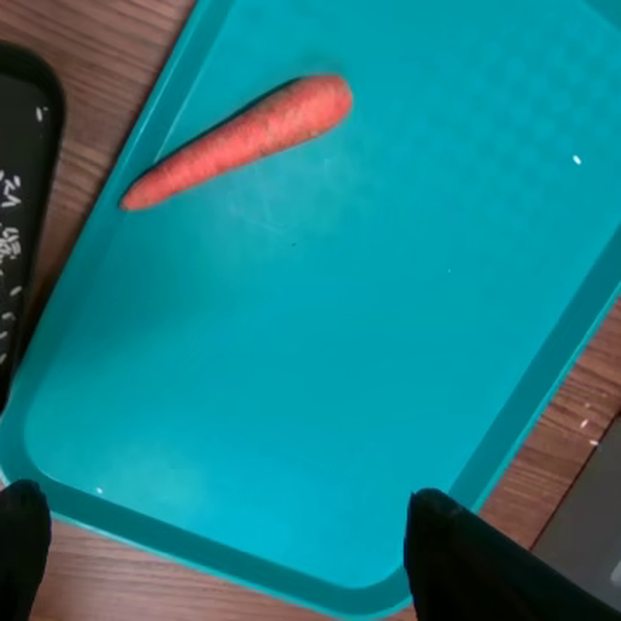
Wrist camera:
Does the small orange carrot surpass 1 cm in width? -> Yes.
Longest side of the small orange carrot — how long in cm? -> Around 12.6 cm.
